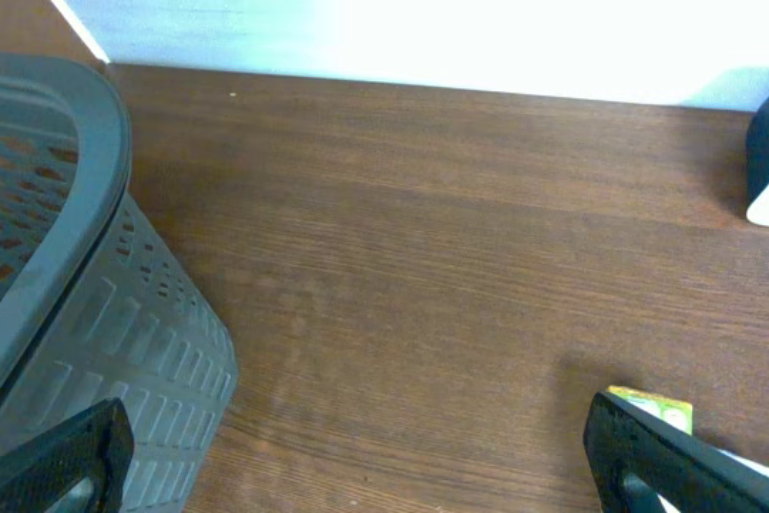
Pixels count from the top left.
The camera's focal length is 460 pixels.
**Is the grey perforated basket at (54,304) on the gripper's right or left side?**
left

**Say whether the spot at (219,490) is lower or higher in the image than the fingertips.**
lower

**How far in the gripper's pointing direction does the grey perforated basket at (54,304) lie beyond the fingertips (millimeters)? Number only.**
57

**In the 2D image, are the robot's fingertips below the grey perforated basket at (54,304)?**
yes

